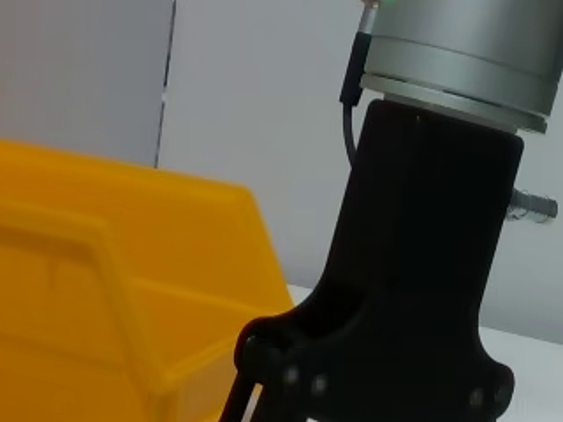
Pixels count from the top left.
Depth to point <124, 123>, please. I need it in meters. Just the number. 0.853
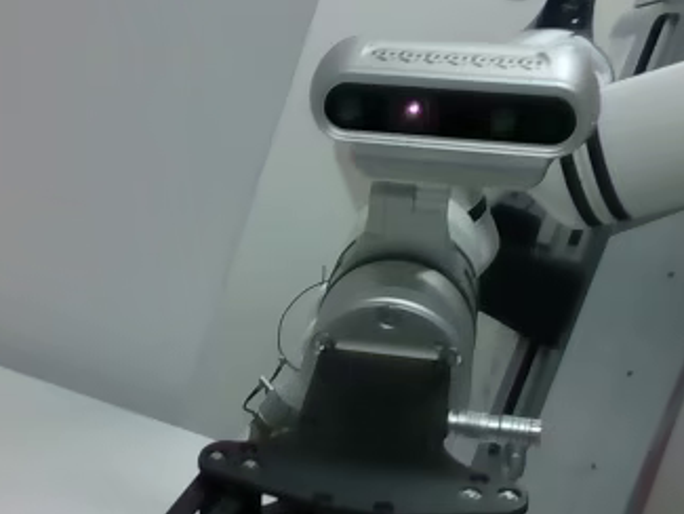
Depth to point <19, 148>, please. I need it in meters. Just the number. 0.826
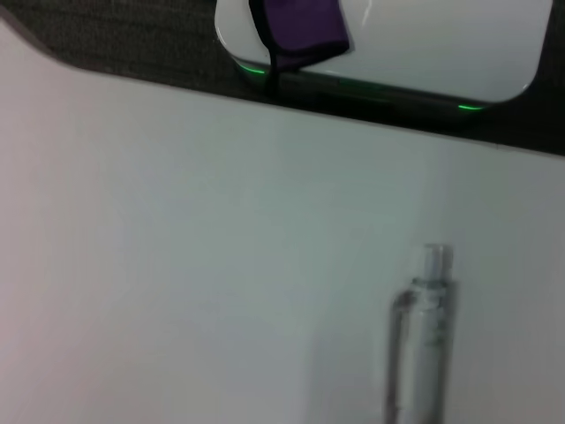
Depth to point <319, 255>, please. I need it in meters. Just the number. 0.182
